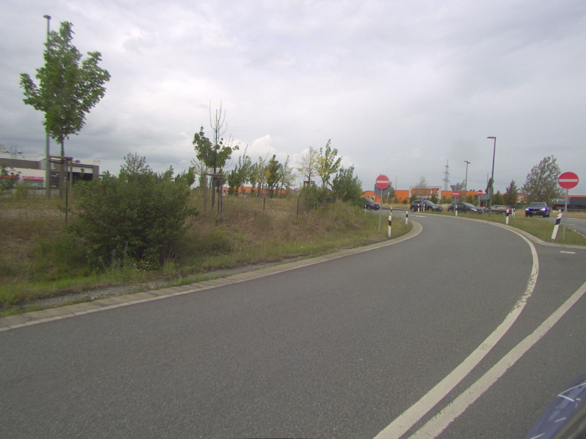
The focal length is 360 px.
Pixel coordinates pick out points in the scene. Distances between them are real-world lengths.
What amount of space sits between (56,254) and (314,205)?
14.7 meters

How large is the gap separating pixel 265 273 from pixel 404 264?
388 cm

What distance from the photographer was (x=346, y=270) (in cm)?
919

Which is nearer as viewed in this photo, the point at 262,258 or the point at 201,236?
the point at 262,258

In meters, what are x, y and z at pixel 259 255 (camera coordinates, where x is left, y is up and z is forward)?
(1.02, -1.06, 11.15)

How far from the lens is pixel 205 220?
1466 cm

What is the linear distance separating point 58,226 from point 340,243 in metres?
9.86

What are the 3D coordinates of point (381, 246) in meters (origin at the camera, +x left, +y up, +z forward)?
(-3.40, -1.02, 14.24)

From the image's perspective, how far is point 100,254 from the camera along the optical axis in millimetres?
8801

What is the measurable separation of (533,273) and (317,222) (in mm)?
12327

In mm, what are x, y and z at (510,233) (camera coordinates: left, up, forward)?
(-10845, -687, 18669)

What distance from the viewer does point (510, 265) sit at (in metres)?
9.81

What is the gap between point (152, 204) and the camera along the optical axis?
9252 millimetres

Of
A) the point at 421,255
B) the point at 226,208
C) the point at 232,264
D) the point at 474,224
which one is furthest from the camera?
the point at 474,224

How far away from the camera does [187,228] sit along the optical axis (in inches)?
456

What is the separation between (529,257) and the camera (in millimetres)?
11300

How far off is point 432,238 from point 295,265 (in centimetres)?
962

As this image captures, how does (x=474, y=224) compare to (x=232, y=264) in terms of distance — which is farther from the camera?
(x=474, y=224)

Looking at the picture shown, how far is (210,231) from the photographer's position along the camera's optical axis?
13.4 metres

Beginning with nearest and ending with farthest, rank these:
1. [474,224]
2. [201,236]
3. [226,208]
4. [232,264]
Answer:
1. [232,264]
2. [201,236]
3. [226,208]
4. [474,224]

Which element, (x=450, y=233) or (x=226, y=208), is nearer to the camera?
(x=226, y=208)

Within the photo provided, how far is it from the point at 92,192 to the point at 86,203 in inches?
21.8

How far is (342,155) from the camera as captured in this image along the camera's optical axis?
3728cm
